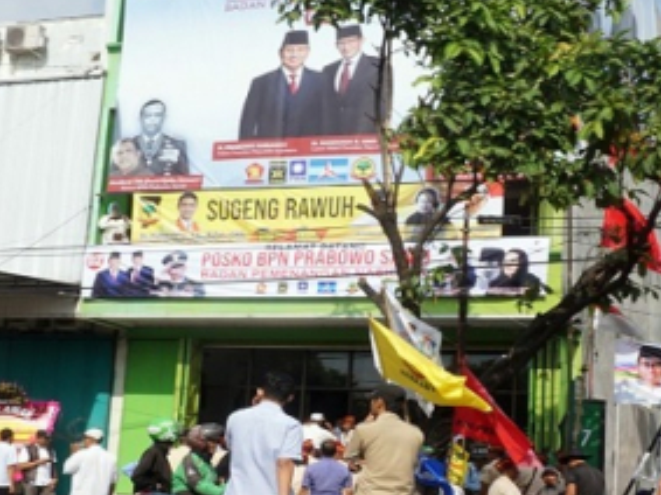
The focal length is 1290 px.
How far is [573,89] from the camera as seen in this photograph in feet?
47.1

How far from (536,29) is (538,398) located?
24.2 feet

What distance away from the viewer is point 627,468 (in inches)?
956

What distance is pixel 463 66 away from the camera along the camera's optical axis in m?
14.8

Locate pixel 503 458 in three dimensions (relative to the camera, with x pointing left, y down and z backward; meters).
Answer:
(-2.00, 2.44, -14.76)

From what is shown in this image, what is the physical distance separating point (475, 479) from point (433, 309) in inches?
137

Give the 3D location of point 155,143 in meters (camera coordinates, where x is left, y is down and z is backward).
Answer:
(3.02, -1.79, -22.57)

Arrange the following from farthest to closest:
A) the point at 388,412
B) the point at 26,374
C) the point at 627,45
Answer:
the point at 26,374 → the point at 627,45 → the point at 388,412

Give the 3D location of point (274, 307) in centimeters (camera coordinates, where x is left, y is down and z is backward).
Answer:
(91, 97, -2108)

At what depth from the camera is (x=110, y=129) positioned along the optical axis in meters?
23.3

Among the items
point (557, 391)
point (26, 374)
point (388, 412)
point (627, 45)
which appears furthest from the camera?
point (26, 374)

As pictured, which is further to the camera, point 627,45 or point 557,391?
point 557,391

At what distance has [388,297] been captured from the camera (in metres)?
15.0

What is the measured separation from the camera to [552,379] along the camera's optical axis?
20.4m

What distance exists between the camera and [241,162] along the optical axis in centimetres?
2181

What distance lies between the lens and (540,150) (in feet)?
47.3

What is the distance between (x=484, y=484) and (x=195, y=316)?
797 centimetres

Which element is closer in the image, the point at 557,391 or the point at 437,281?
the point at 437,281

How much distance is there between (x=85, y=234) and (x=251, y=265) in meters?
3.63

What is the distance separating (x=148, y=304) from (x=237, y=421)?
14237mm

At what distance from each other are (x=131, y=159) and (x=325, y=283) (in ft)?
14.7

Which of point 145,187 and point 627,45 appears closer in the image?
point 627,45

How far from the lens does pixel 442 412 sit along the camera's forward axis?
53.5ft
